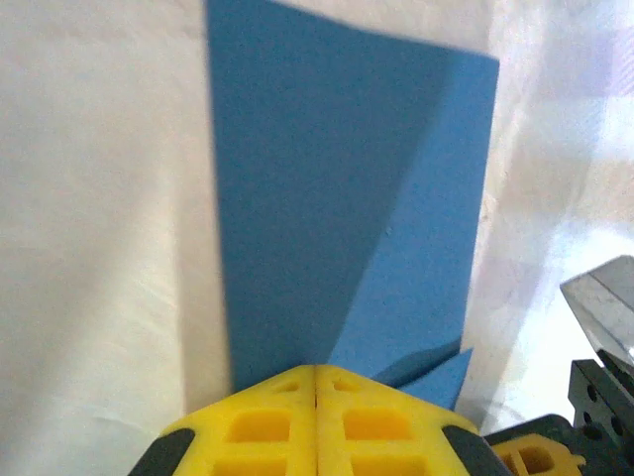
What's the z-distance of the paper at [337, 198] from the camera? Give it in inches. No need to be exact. The depth of the paper at [337, 198] is 4 inches.
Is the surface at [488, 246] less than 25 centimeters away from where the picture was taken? Yes
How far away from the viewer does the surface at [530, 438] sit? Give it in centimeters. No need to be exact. Seen from the camera, the surface at [530, 438] lies at a depth of 15 centimeters.
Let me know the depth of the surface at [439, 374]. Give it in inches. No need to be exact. From the lens, the surface at [439, 374] is about 6 inches away.
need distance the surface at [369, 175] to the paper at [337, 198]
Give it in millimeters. Going straight from the surface at [369, 175] to the paper at [337, 198] covers 13 millimeters.
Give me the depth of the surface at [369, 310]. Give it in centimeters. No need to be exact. The z-distance from the camera to the surface at [369, 310] is 11 centimeters.
